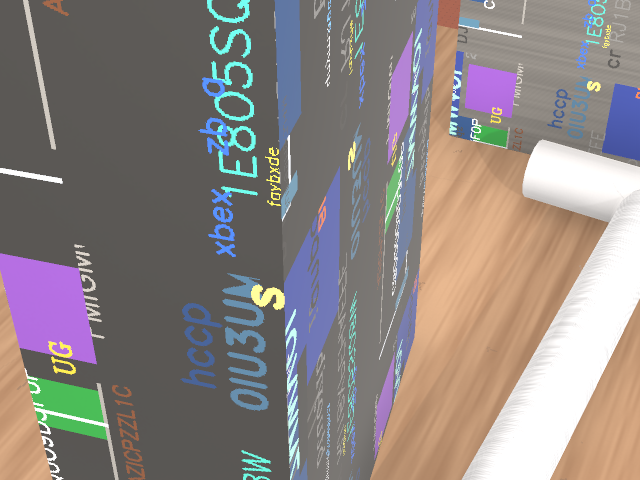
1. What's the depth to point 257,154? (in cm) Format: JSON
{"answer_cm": 18.5}
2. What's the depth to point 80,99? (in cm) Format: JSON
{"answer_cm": 18.9}
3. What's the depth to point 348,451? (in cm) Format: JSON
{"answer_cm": 31.0}
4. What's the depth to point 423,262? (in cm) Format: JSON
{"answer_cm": 45.6}
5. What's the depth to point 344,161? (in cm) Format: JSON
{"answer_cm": 23.6}
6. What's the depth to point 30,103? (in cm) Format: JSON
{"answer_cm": 19.2}
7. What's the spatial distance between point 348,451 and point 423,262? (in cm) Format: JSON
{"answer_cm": 15.8}
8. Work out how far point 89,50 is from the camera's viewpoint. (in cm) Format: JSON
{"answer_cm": 18.1}
